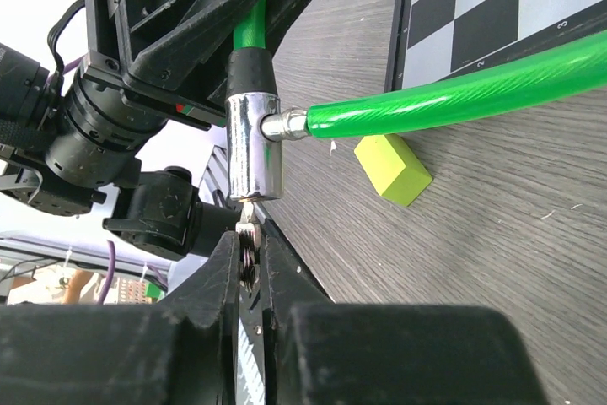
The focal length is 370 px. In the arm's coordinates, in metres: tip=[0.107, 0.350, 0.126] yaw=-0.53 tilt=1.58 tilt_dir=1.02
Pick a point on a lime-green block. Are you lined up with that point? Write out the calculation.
Lime-green block: pixel (397, 173)
Going straight down, the gripper lands at: (445, 301)
Gap right in the image: about 0.018 m (measured parallel to the ground, though from here the point appears left of the landing spot)
Gap up in the image: about 0.067 m
Image right, in the arm's axes = (cos(yaw), sin(yaw)) = (cos(-0.53), sin(-0.53)) = (0.863, -0.506)
Image up, in the arm's axes = (-sin(yaw), cos(yaw)) = (0.506, 0.863)
Move = gap right * image right + gap up * image up = 0.018 * (0.863, -0.506) + 0.067 * (0.506, 0.863) = (0.049, 0.049) m
New position = tip + move = (0.107, 0.350) + (0.049, 0.049) = (0.156, 0.399) m
Distance to move = sqrt(0.049^2 + 0.049^2) = 0.069 m
Lined up (within 0.02 m)? 0.069 >= 0.02, so no
